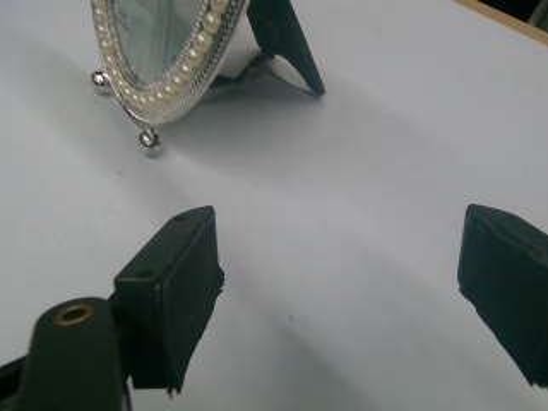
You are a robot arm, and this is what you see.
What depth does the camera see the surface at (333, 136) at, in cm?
21.3 cm
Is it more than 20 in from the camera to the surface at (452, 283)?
no
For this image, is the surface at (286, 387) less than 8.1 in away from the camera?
yes
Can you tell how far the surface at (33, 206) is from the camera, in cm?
16.3 cm
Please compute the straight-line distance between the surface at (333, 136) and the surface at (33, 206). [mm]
148 mm
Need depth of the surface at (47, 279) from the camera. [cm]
14.3 cm
